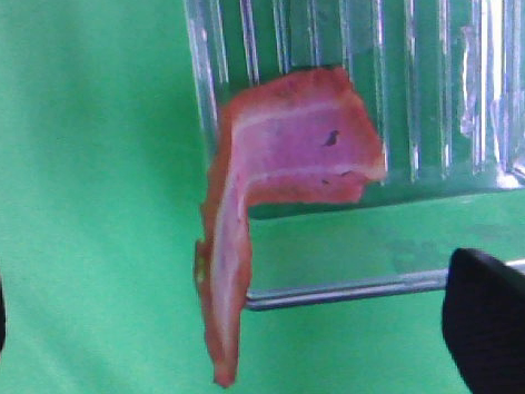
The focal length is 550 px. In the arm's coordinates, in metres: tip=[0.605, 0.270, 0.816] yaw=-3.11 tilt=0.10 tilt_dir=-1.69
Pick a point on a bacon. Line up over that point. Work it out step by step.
Bacon: pixel (281, 184)
Going straight down, the gripper lands at: (223, 291)
Gap right in the picture: about 0.023 m
Gap up in the picture: about -0.003 m
Picture right, in the arm's axes = (cos(yaw), sin(yaw)) = (cos(-3.11), sin(-3.11)) = (-1.000, -0.032)
Picture up, in the arm's axes = (-sin(yaw), cos(yaw)) = (0.032, -1.000)
Move = gap right * picture right + gap up * picture up = 0.023 * (-1.000, -0.032) + (-0.003) * (0.032, -1.000) = (-0.023, 0.002) m
New position = tip + move = (0.605, 0.270) + (-0.023, 0.002) = (0.582, 0.272) m
Distance to move = sqrt((-0.023)^2 + 0.002^2) = 0.023 m
Lined up before the move (within 0.02 m)? 0.023 >= 0.02, so no
